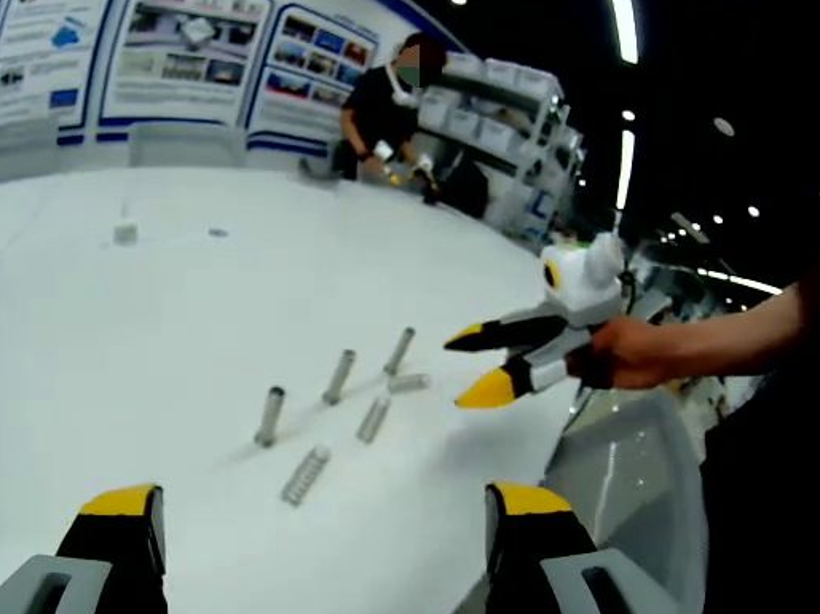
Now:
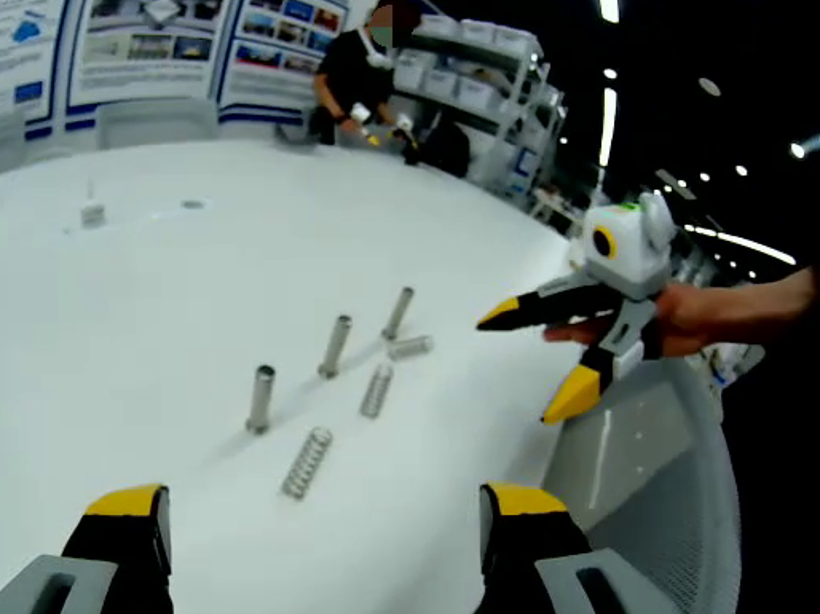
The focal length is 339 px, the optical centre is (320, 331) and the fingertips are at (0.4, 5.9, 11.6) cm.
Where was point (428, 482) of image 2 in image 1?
[415, 502]
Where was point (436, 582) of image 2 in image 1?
[426, 596]
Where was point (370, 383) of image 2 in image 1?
[369, 411]
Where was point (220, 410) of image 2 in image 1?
[230, 423]
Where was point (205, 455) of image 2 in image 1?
[214, 461]
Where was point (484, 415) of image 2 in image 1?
[472, 447]
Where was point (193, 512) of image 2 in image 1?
[201, 509]
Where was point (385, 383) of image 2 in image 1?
[382, 412]
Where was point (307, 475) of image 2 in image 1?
[304, 486]
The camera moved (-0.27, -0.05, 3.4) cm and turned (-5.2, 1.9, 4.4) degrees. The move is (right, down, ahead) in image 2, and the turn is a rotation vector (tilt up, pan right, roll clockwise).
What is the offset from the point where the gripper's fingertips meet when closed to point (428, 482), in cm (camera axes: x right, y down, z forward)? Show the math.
Same point in image 1: (415, 502)
Lens distortion: too large to triangulate
Estimated depth ~ 22.3 cm
Right of the camera ~ 8.0 cm
Down from the camera ~ 11.1 cm
From the fingertips = (right, down, depth) - fingertips = (8.0, 11.1, 22.3) - (0.4, 5.9, 11.6) = (7.6, 5.2, 10.7) cm
Between the fingers? no
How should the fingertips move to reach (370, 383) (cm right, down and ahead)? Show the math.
Same point in image 1: (369, 411)
Lens distortion: small
With the camera's turn undone = (369, 411) rotated by (5.2, -1.9, -4.4) degrees = (362, 375)
Shift in x = 362 - 370 = -8 px, too small to triangulate
Estimated depth ~ 28.0 cm
Right of the camera ~ 4.3 cm
Down from the camera ~ 4.3 cm
From the fingertips = (right, down, depth) - fingertips = (4.3, 4.3, 28.0) - (0.4, 5.9, 11.6) = (3.9, -1.6, 16.4) cm
Between the fingers? no
